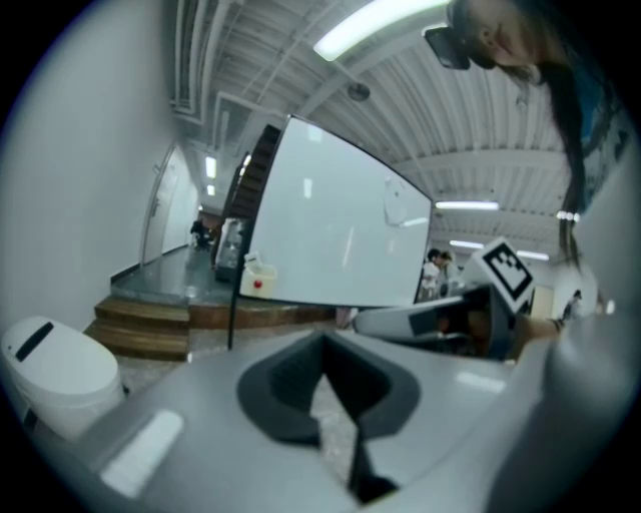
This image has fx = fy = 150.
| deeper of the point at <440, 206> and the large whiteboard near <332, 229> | the point at <440, 206> |
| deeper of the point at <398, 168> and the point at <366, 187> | the point at <398, 168> |
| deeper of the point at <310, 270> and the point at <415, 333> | the point at <310, 270> |
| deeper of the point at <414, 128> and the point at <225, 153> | the point at <225, 153> |
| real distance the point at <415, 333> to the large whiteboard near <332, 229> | 661 mm |
